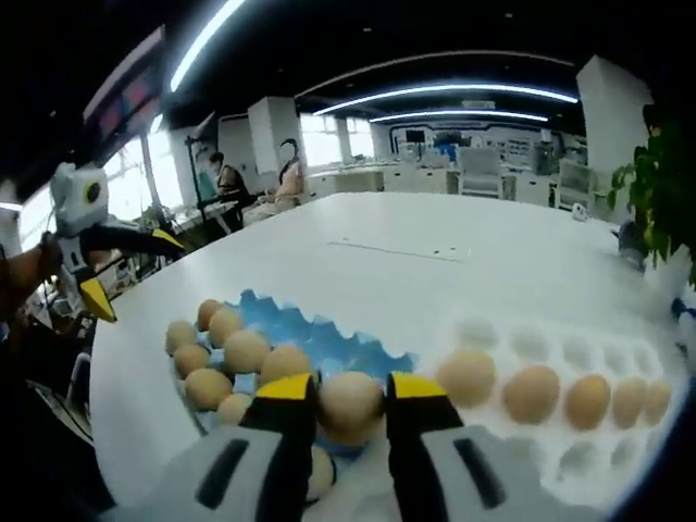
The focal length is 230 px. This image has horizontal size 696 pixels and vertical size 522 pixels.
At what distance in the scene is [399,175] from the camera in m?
2.474

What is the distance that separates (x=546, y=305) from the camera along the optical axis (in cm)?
20.8

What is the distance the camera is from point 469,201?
709 mm

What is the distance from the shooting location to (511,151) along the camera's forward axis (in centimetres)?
471.4

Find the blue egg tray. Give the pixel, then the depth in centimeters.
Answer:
[326,339], 19.9 centimeters

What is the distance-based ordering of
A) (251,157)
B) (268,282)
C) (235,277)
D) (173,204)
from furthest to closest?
(251,157), (173,204), (235,277), (268,282)

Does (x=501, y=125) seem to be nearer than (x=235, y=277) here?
No

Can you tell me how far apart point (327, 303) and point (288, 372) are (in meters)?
0.158

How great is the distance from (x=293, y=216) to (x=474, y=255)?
0.633m

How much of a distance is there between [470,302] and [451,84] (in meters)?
4.997

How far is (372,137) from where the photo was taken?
5933mm

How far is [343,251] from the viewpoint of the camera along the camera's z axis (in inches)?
17.26

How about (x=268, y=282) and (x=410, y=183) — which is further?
(x=410, y=183)

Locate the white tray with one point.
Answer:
(545, 348)

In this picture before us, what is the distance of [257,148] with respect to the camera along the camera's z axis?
3.840 meters

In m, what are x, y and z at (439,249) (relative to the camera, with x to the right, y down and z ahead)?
(0.161, -0.035, 0.392)

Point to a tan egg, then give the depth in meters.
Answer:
(350, 411), 0.090 meters

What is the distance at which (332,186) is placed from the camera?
3.068m

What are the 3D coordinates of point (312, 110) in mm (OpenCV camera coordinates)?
(-974, -4036, 4736)

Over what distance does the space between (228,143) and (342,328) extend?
5091mm
